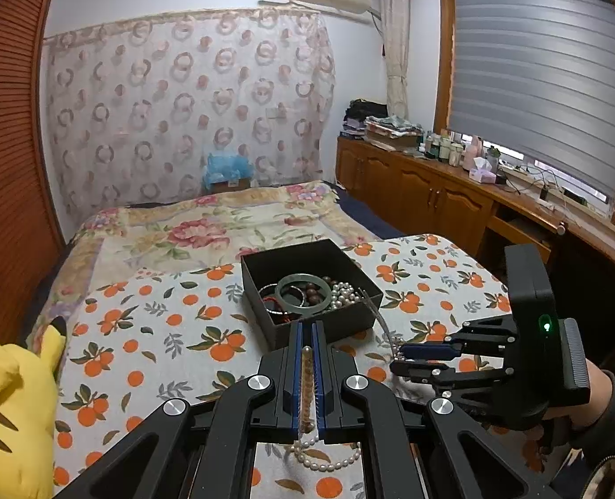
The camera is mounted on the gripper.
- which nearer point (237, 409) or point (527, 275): point (237, 409)
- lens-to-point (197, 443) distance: 61 millimeters
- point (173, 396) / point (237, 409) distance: 217 millimeters
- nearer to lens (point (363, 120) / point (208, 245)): point (208, 245)
